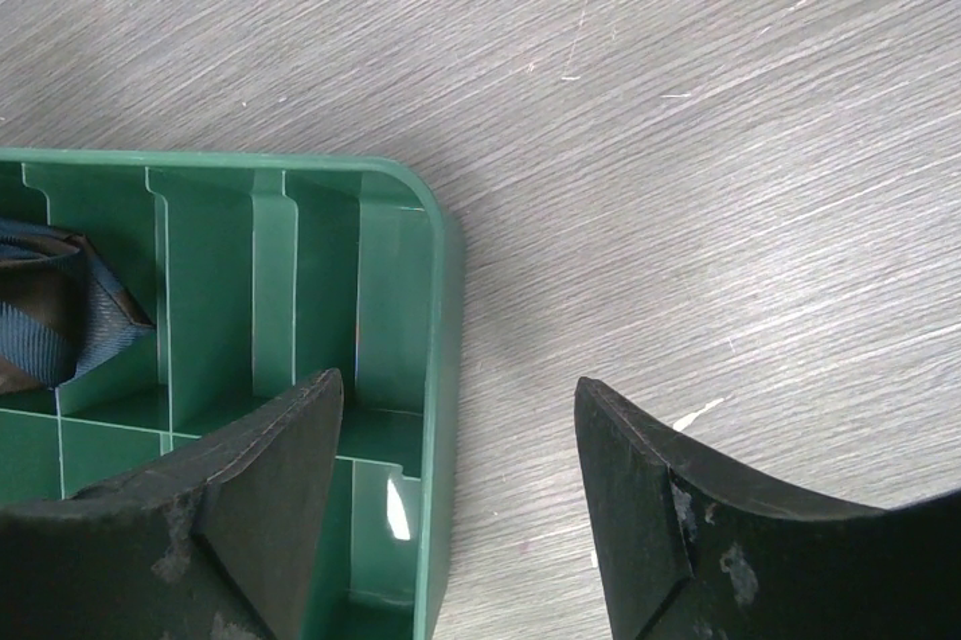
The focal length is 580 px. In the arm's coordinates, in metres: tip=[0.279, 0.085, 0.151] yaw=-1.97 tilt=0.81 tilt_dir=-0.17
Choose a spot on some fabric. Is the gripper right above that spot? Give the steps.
Fabric: at (16, 274)
Going straight down, the gripper lands at: (527, 330)
Gap right in the image ≈ -0.177 m
Gap up in the image ≈ 0.028 m
Image right, in the arm's axes = (cos(yaw), sin(yaw)) = (cos(-1.97), sin(-1.97)) = (-0.389, -0.921)
Image up, in the arm's axes = (-sin(yaw), cos(yaw)) = (0.921, -0.389)
Move = gap right × image right + gap up × image up = -0.177 × (-0.389, -0.921) + 0.028 × (0.921, -0.389) = (0.095, 0.152) m
Target = tip + move = (0.279, 0.085) + (0.095, 0.152) = (0.374, 0.237) m
Length of the move = √(0.095² + 0.152²) = 0.179 m
Lined up (within 0.02 m)? 0.179 ≥ 0.02, so no
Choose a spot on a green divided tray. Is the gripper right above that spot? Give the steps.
Green divided tray: at (207, 235)
Going straight down, the gripper lands at: (527, 330)
Gap right in the image ≈ -0.145 m
Gap up in the image ≈ 0.045 m
Image right, in the arm's axes = (cos(yaw), sin(yaw)) = (cos(-1.97), sin(-1.97)) = (-0.389, -0.921)
Image up, in the arm's axes = (-sin(yaw), cos(yaw)) = (0.921, -0.389)
Move = gap right × image right + gap up × image up = -0.145 × (-0.389, -0.921) + 0.045 × (0.921, -0.389) = (0.098, 0.116) m
Target = tip + move = (0.279, 0.085) + (0.098, 0.116) = (0.377, 0.201) m
Length of the move = √(0.098² + 0.116²) = 0.152 m
Lined up (within 0.02 m)? 0.152 ≥ 0.02, so no
